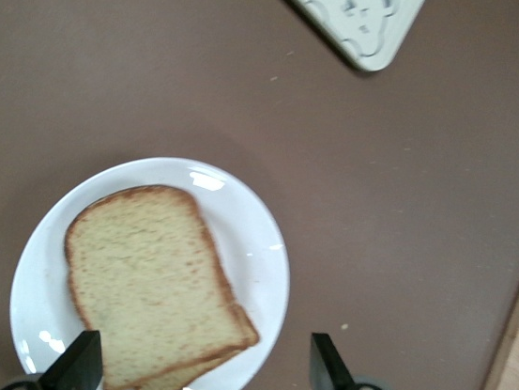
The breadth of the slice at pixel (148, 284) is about 4.6 inches.
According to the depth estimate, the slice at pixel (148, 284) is 11.0 inches from the camera.
